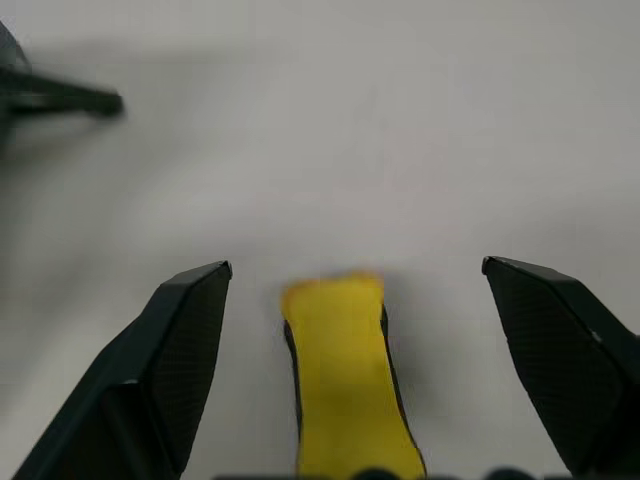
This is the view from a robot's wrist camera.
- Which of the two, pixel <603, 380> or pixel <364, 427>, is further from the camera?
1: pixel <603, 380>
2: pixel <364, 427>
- 2
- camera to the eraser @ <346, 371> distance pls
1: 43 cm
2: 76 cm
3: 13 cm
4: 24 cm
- 3
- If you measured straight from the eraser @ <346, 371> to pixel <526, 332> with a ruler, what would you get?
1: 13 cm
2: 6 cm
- 2
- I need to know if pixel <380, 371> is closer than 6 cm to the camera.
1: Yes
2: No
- 2
